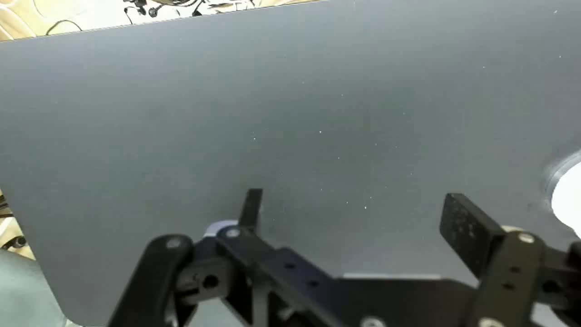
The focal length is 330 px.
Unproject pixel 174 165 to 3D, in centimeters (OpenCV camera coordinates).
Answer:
(-23.0, 0.0, 64.9)

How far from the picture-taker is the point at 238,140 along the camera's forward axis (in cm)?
61.4

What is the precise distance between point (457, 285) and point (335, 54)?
49.3 cm

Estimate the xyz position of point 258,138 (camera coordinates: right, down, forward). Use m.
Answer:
(-0.063, -0.049, 0.609)

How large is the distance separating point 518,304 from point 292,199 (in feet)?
1.902

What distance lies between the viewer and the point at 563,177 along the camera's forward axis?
567 millimetres

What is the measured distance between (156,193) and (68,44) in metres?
0.306

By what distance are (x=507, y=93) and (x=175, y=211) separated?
2.117 ft

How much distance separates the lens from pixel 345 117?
0.578m

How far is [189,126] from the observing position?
24.08 inches

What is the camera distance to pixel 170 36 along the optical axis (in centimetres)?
55.1

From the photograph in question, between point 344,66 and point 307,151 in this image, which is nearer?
point 344,66

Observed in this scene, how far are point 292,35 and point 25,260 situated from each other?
1563mm

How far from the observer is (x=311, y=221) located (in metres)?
0.670

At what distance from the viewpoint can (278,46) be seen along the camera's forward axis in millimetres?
540

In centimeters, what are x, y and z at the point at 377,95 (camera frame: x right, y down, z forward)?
(14.2, -11.7, 55.7)

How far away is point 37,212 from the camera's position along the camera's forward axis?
73.1 cm

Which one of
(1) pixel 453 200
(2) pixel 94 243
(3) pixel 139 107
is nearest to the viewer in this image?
(1) pixel 453 200

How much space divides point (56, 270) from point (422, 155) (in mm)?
864

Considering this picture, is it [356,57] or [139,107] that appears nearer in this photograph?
[356,57]

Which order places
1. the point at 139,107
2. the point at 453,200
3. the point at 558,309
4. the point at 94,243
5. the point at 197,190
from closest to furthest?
the point at 558,309 < the point at 453,200 < the point at 139,107 < the point at 197,190 < the point at 94,243

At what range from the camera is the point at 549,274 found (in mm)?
112

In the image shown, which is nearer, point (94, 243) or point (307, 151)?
point (307, 151)
